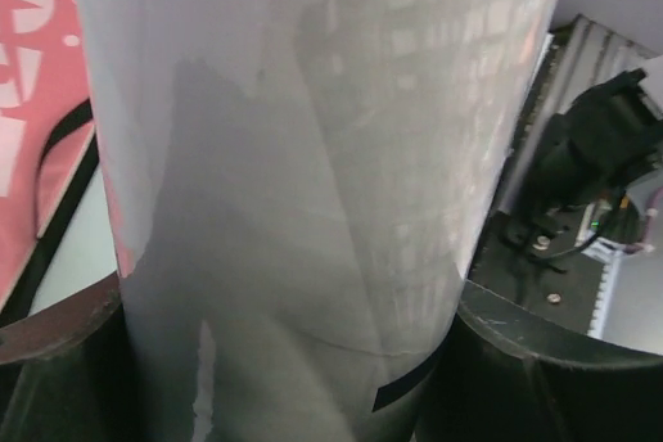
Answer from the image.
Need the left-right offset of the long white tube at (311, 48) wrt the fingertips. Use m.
About 0.004 meters right, I think.
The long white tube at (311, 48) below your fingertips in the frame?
No.
